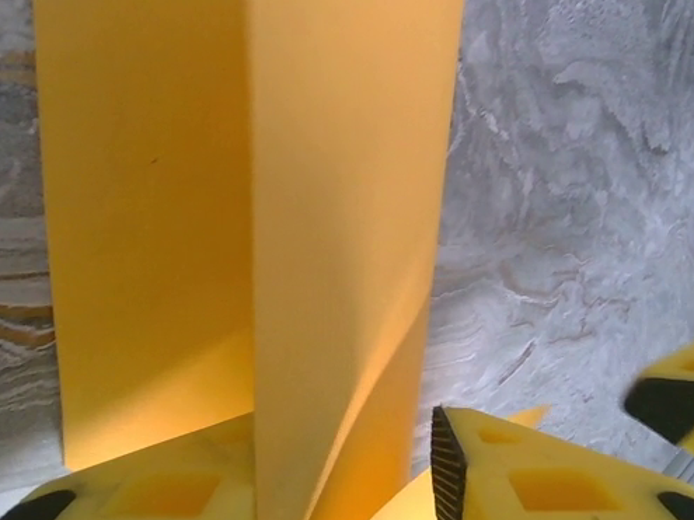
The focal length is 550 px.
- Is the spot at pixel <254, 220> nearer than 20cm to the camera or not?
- Yep
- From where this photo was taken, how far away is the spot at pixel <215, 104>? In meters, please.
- 0.091m
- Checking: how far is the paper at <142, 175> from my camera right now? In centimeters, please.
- 8.8cm
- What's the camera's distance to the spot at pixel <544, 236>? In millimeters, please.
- 195mm
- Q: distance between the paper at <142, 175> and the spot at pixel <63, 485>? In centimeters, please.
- 4.6cm
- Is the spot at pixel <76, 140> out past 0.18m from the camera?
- Nope
